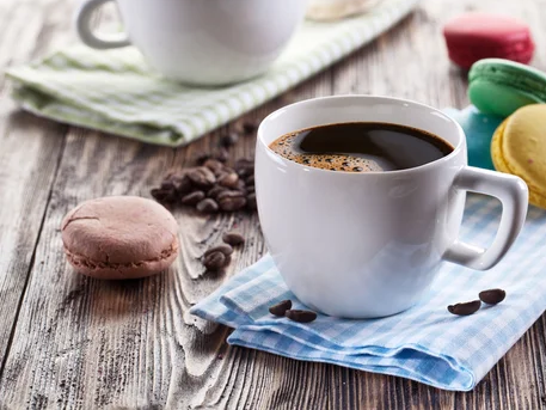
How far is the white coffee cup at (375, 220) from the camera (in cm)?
62.7
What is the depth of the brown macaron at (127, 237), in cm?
67.0
